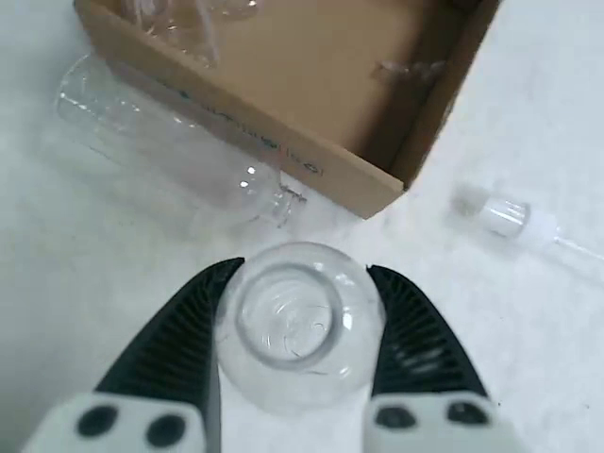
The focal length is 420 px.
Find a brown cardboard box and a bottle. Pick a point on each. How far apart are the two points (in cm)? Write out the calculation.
Brown cardboard box: pixel (298, 82), depth ≈ 24.0 cm
Bottle: pixel (164, 148), depth ≈ 22.1 cm
Gap across the image ≈ 8.0 cm
Depth gap = 24.0 − 22.1 = 1.9 cm
Straight-line distance = √(gap across the image² + depth gap²) = √(8.0² + 1.9²) = 8.2 cm
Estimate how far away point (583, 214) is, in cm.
25.3
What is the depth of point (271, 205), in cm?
22.3
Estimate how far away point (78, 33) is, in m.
0.23
